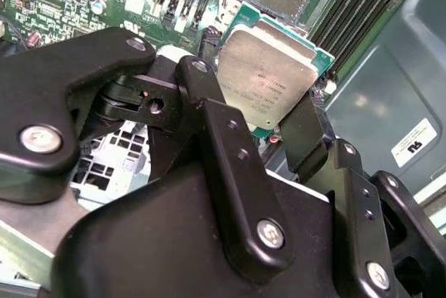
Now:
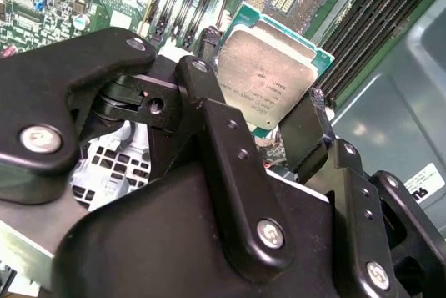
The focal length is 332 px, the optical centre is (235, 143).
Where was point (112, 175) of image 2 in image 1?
[129, 154]
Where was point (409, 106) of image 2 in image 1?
[407, 74]
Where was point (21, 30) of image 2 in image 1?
[44, 17]
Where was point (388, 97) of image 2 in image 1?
[385, 65]
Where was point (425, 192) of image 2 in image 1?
[420, 144]
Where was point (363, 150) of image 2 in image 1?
[364, 117]
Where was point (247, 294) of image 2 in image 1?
on the gripper
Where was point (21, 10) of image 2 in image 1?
out of view
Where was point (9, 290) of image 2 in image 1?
hidden
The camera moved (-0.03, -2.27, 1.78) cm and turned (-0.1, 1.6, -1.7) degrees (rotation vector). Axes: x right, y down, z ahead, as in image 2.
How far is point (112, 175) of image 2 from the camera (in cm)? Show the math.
Same point in image 1: (129, 154)
Lens distortion: small
Without the rotation = (129, 154) rotated by (0.1, -1.6, 1.7) degrees = (118, 150)
Shift in y = 150 - 175 = -25 px
Pixels from centre = 150 - 143 = 7 px
Depth = (focal length * move down - pixels from centre * move ahead) / shift = (332 * (-2.27) - 7 * 1.78) / (-25) = (-753.64 - 12.46) / (-25) = -766.1 / (-25) = 30.6 cm
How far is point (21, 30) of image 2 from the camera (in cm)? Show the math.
Same point in image 1: (44, 17)
Lens distortion: small
Without the rotation = (44, 17) rotated by (0.1, -1.6, 1.7) degrees = (35, 8)
Shift in y = 8 - 30 = -22 px
Pixels from centre = 8 - 143 = -135 px
Depth = (focal length * move down - pixels from centre * move ahead) / shift = (332 * (-2.27) - (-135) * 1.78) / (-22) = (-753.64 - (-240.3)) / (-22) = -513.34 / (-22) = 23.3 cm
